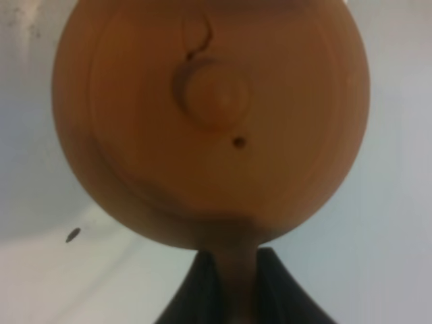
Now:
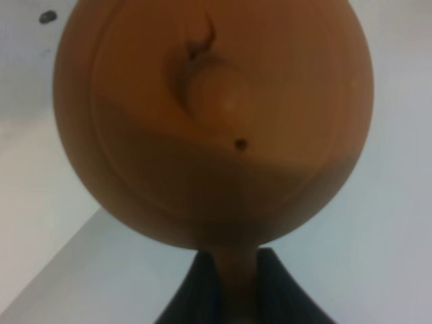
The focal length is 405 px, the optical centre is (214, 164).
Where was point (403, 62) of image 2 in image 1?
out of view
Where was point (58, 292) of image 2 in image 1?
out of view
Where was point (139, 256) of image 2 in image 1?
hidden
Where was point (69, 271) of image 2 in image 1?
hidden
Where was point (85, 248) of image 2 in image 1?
hidden
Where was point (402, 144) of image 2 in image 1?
out of view
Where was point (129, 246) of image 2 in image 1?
hidden
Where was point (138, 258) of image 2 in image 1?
hidden
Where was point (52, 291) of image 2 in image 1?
out of view
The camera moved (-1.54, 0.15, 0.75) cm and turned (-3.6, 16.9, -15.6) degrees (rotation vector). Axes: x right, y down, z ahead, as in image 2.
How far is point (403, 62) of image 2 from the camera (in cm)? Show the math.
Same point in image 1: out of view, so can't triangulate
Estimated depth ≈ 32.3 cm
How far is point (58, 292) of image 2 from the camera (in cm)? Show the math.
Same point in image 1: out of view, so can't triangulate
Estimated depth ≈ 40.2 cm
